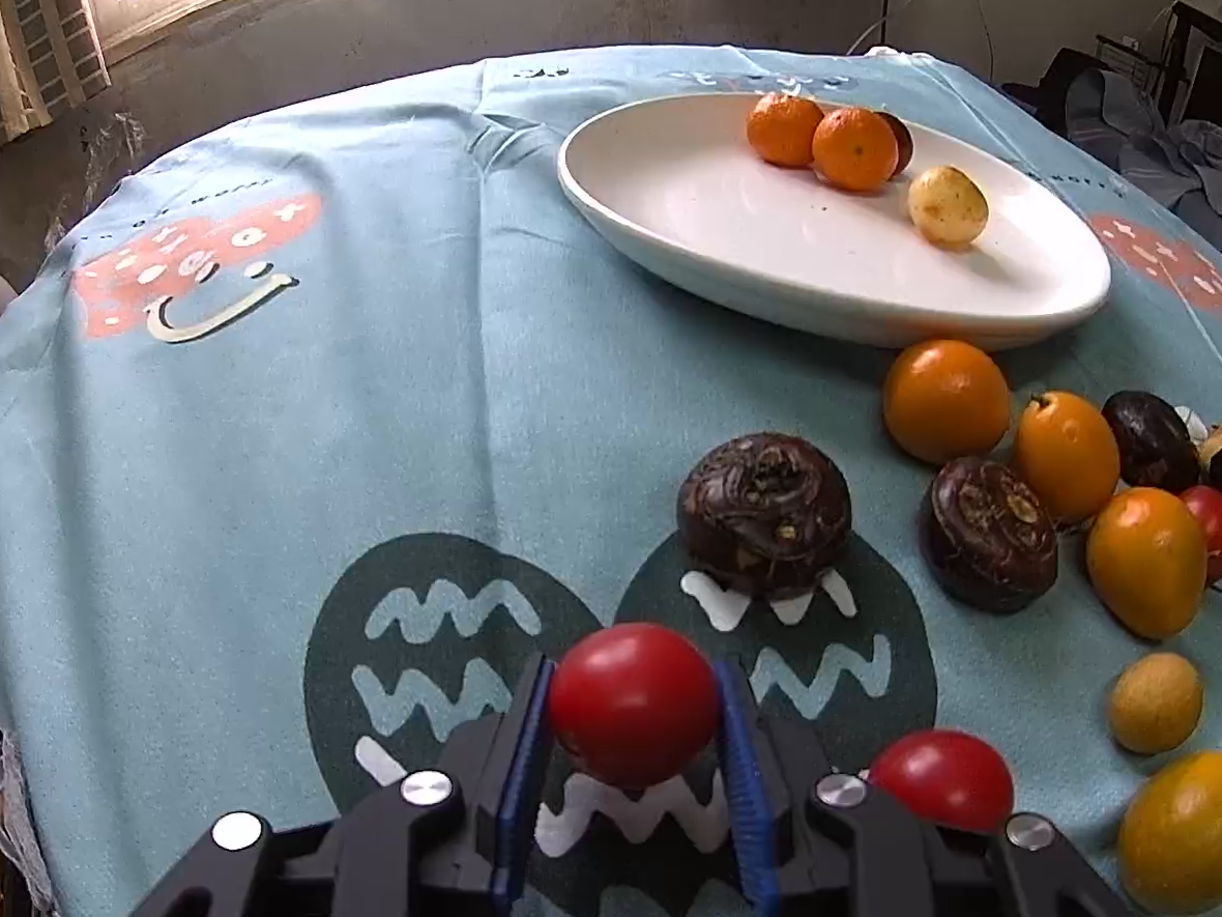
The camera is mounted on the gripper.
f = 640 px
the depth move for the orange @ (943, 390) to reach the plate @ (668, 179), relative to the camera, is farther
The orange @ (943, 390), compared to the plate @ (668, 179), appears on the right side in the image.
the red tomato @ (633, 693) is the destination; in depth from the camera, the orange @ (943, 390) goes closer
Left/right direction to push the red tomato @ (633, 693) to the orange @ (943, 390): right.
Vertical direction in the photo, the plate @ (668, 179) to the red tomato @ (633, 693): down.
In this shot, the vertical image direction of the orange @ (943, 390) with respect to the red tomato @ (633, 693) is up.
